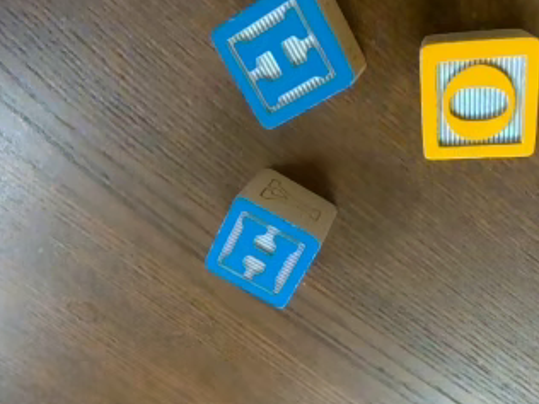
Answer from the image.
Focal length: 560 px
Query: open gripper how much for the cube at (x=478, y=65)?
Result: 2.9 cm
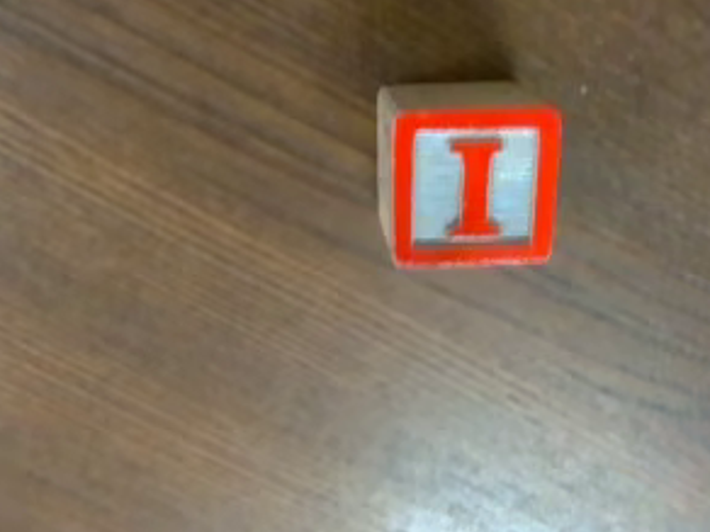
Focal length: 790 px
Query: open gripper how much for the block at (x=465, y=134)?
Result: 3.2 cm
